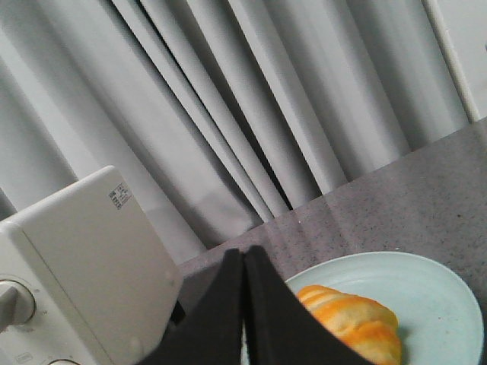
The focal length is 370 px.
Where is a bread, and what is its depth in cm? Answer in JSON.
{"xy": [357, 324], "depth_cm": 24.9}
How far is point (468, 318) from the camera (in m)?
0.25
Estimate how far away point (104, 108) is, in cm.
64.8
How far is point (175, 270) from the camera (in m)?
0.48
